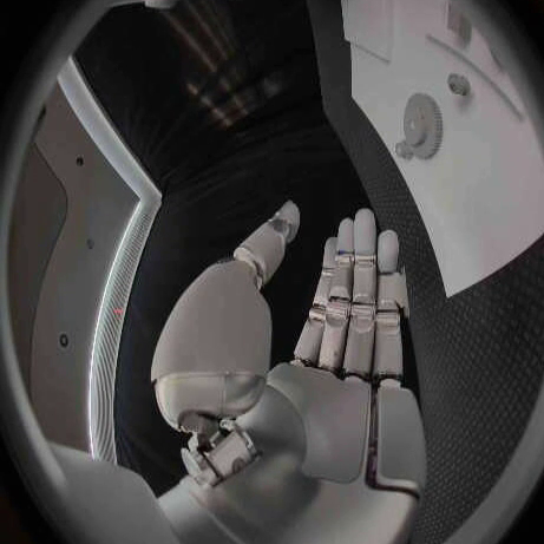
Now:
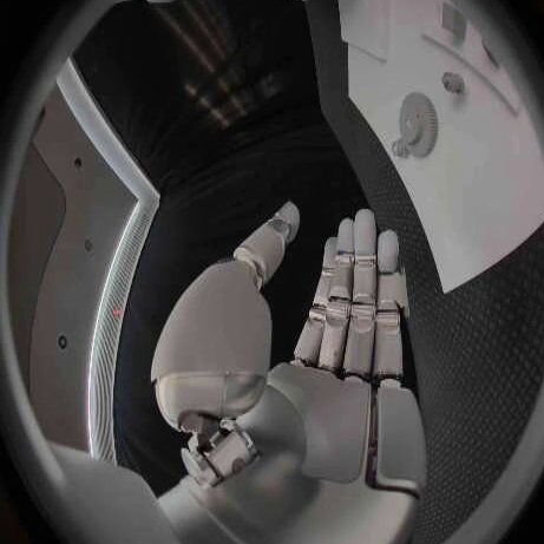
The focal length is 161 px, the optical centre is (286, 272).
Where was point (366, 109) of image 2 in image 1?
[369, 109]
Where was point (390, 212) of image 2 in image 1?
[392, 214]
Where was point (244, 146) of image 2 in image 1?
[246, 146]
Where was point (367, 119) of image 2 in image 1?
[370, 120]
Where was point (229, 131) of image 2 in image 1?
[230, 131]
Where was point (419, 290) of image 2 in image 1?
[421, 292]
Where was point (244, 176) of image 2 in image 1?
[246, 176]
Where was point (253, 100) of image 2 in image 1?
[254, 100]
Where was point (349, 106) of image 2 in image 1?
[352, 106]
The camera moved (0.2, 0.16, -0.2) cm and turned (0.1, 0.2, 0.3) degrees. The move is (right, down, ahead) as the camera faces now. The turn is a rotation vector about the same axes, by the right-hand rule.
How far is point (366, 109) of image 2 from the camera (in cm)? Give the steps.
Match in image 1: (369, 109)
Lens distortion: too large to triangulate
Depth by eye ≈ 22.7 cm
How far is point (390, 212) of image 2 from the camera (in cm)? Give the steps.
Match in image 1: (392, 214)
Lens distortion: too large to triangulate
Depth by eye ≈ 25.9 cm
